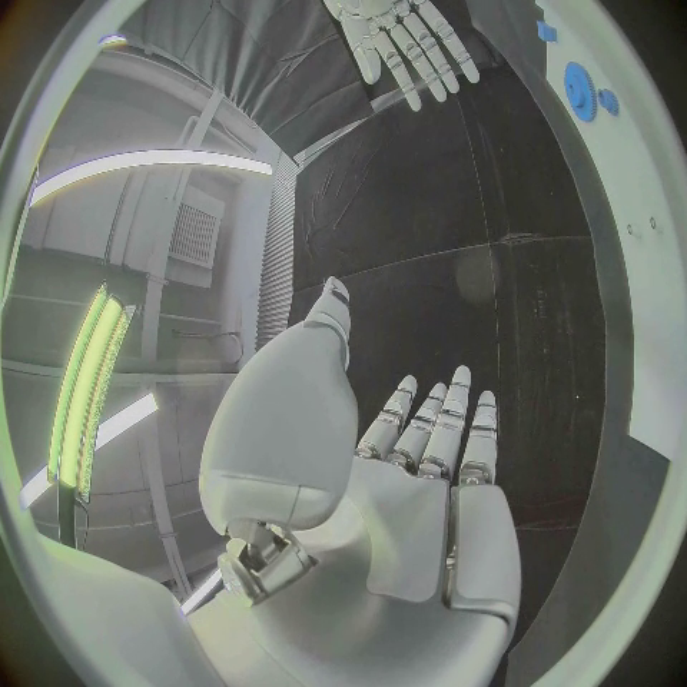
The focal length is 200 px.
Give the depth of the surface at <302, 292> relative to the camera. Say it as you would aloud.
One hundred three centimetres.
I'm trying to figure out if the surface at <232, 189> or the surface at <437, 241> is closer to the camera. Which?
The surface at <437, 241>.
Please estimate how far the surface at <302, 292> lies from the surface at <195, 278>. Say it as you would aloud.
One hundred fifty-one centimetres.
Give me the depth of the surface at <432, 199>. Say it as you would aloud.
Sixty-one centimetres.
The surface at <395, 146> or the surface at <195, 278>, farther from camera?
The surface at <195, 278>.
From where this photo was taken, how far away is the surface at <195, 327>? Say it as you would aloud.
One hundred sixty-four centimetres.
Let me check the distance from the surface at <432, 199> to the surface at <395, 146>. Say it as you would aloud.
Thirty-two centimetres.
Distance between the surface at <437, 241> and the surface at <232, 189> please
Say it as you would aloud.
Two hundred thirty-four centimetres.
